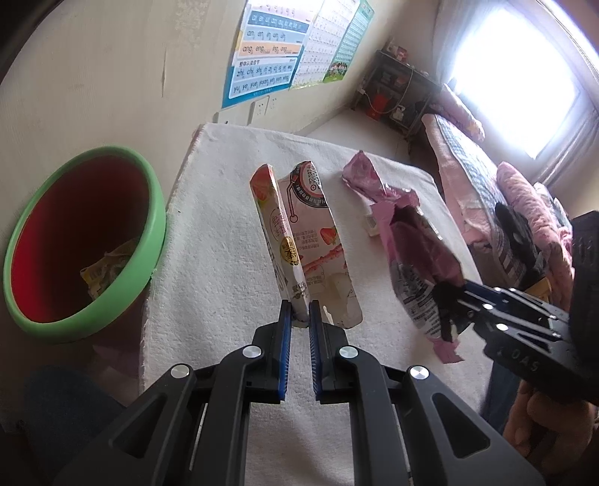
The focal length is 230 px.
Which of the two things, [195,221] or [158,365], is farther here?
[195,221]

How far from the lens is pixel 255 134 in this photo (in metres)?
0.359

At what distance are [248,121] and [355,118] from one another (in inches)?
61.34

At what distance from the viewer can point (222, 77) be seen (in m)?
0.409

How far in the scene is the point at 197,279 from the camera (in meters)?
0.199

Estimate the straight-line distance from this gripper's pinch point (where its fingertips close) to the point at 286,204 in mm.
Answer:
64

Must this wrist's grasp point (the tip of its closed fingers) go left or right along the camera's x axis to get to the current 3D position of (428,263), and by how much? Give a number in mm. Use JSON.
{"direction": "right", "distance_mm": 91}

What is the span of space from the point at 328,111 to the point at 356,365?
1.706 metres

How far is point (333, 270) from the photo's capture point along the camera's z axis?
5.05 inches

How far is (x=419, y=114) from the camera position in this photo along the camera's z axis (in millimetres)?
1739

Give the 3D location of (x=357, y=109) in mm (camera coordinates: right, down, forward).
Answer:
(582, -1450, 1957)

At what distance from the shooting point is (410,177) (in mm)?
455

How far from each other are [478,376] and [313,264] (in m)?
0.341

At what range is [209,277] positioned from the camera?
0.671 feet

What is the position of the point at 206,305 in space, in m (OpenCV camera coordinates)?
(-0.083, 0.048, 0.189)

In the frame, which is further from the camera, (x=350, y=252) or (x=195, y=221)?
(x=350, y=252)

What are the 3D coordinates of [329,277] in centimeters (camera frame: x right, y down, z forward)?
(1.6, 1.4, 12.8)

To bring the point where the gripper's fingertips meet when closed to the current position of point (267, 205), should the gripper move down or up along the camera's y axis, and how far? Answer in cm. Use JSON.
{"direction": "up", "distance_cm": 5.9}

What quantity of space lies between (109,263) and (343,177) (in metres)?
0.391

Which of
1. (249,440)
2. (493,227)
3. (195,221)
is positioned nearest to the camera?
(249,440)

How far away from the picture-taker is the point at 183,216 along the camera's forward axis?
226 mm

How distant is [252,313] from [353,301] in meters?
0.107

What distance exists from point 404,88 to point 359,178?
2289 millimetres

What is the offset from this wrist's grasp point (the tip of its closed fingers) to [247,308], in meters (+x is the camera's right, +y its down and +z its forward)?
(-0.048, 0.016, 0.072)

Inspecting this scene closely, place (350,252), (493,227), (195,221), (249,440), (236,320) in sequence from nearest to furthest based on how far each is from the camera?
(249,440) < (236,320) < (195,221) < (350,252) < (493,227)

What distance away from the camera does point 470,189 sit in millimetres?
579

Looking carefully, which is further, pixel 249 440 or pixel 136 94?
pixel 136 94
